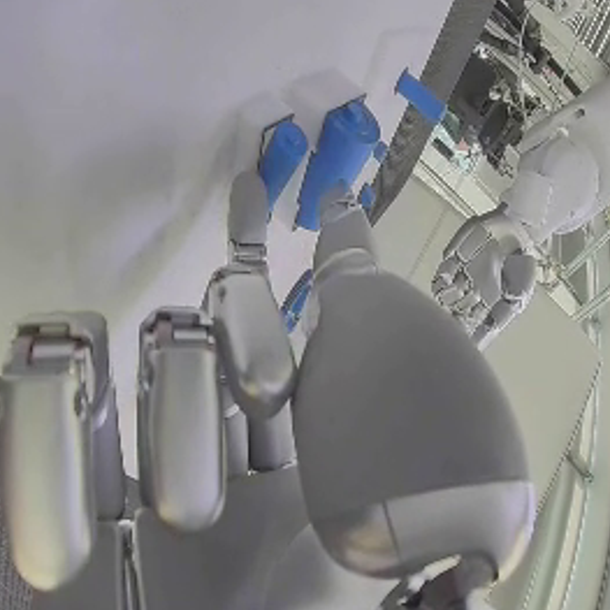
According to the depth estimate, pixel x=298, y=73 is 4.8 inches from the camera.
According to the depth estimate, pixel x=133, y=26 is 2.2 inches from the camera.
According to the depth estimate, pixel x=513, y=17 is 20.4 inches from the camera.
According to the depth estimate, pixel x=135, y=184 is 3.4 inches from the camera.
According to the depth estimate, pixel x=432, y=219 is 46.4 inches from the camera.
